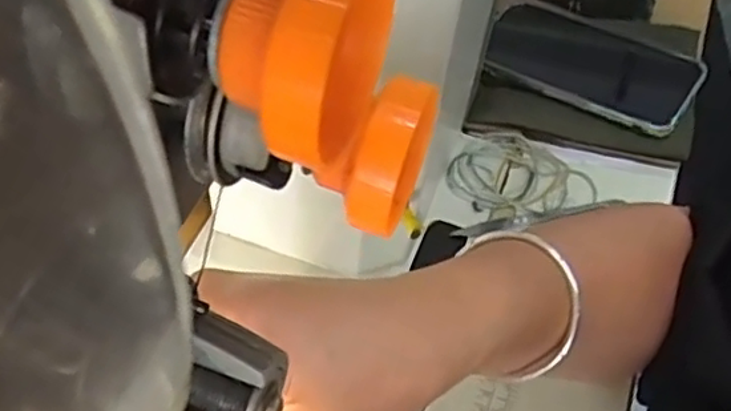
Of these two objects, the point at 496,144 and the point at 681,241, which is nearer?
the point at 681,241

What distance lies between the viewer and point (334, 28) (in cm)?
7.8

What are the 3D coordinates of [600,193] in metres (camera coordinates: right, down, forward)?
(0.163, -0.007, 0.528)

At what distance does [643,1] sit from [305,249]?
344mm

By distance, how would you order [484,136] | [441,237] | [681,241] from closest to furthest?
[681,241] < [441,237] < [484,136]

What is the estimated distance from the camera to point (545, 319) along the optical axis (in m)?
0.29

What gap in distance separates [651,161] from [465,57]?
0.495 ft

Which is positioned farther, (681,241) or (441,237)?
(441,237)

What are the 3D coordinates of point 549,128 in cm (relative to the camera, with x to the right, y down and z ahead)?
(13.6, -5.6, 56.1)

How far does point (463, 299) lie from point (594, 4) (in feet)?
1.46

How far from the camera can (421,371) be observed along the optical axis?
237mm

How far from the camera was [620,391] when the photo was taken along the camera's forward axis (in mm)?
414

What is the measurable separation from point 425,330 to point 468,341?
1.9 centimetres

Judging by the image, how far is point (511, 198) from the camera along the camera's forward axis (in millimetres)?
529

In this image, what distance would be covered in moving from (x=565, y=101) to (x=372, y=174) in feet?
1.59

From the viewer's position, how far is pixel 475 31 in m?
0.52

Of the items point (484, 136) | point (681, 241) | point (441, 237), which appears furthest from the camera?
point (484, 136)

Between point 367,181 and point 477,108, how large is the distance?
0.48 meters

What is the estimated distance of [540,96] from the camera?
1.880 feet

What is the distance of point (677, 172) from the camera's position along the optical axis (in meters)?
0.54

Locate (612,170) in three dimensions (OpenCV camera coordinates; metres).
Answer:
(0.176, -0.024, 0.543)

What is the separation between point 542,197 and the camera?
0.53 meters
